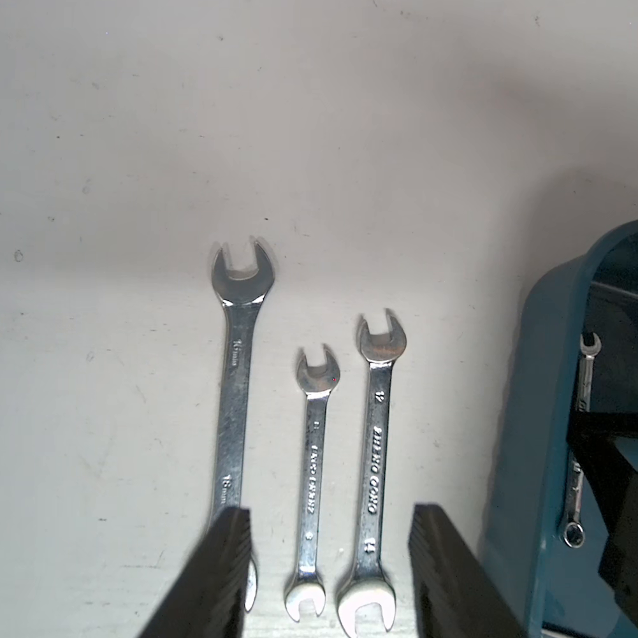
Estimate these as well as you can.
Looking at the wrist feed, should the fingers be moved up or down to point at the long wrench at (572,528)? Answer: down
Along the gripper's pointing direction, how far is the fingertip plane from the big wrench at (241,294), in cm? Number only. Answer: 14.0
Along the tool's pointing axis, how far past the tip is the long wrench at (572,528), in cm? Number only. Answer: 7.7
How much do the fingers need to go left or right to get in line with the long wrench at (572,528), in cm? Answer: right by 12.0
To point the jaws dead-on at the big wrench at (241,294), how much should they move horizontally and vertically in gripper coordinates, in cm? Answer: left by 5.1, down by 2.2
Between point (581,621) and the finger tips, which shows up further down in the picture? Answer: point (581,621)
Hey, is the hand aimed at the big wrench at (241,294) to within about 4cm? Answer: no
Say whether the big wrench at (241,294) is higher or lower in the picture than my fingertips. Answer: higher
